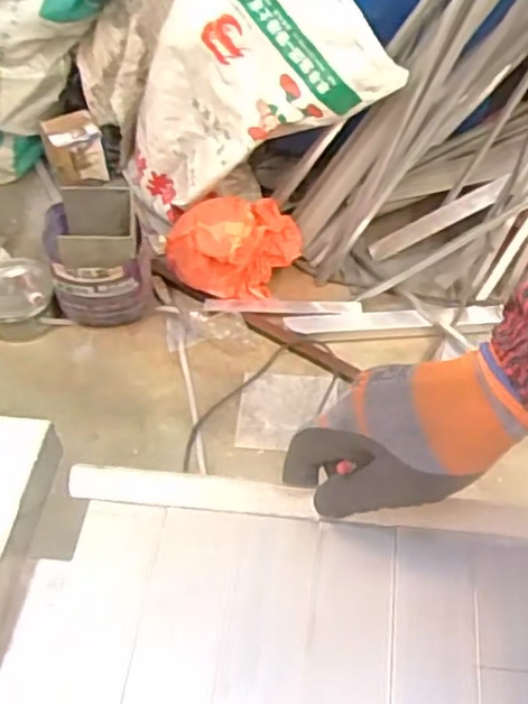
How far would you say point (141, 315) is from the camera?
158.1cm

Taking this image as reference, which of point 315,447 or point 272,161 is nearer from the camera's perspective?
point 315,447

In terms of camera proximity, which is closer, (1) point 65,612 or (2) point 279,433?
(1) point 65,612

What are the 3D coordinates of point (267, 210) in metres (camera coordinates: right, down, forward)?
(0.010, -0.296, 1.558)

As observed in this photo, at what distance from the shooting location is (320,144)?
1.557 metres

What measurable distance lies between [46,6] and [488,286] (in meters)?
1.074

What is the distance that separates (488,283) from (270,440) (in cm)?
59.1

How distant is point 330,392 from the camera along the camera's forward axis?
4.723 feet

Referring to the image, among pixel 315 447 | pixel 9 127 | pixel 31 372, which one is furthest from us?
pixel 9 127

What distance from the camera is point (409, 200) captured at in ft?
5.479

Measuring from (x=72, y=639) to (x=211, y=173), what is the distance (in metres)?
1.213

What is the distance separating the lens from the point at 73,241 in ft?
4.537

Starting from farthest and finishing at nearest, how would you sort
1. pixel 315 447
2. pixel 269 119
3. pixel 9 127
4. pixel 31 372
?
1. pixel 9 127
2. pixel 31 372
3. pixel 269 119
4. pixel 315 447

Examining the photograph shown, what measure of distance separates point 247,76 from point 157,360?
58.0 cm

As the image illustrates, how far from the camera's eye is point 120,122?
1.725 m

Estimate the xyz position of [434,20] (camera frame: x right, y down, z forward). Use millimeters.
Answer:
(325, -628, 1386)

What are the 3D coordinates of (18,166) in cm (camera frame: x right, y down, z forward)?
(-56.6, -43.1, 180.0)

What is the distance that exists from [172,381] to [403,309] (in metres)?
0.507

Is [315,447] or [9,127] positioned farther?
[9,127]

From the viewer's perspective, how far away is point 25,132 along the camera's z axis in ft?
5.739

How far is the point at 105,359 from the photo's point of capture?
1.538 meters

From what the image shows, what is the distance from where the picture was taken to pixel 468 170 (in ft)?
5.360

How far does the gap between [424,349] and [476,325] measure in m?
0.122
